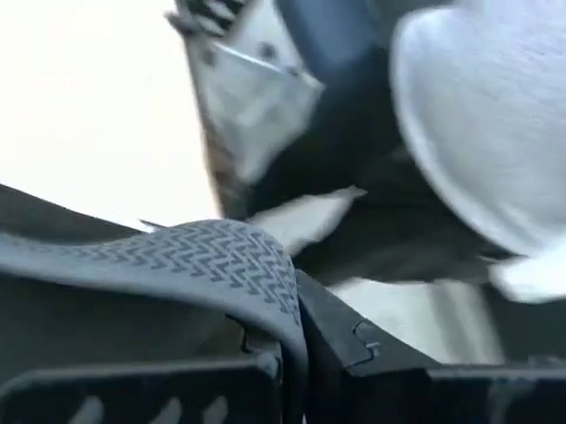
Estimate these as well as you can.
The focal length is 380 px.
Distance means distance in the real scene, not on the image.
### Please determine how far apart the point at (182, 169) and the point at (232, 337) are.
Somewhere around 399 mm.

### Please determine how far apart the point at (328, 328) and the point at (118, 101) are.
Somewhere around 428 mm.

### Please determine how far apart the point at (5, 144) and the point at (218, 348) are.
Somewhere around 374 mm.

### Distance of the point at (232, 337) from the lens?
The point at (232, 337) sits about 66 mm away.

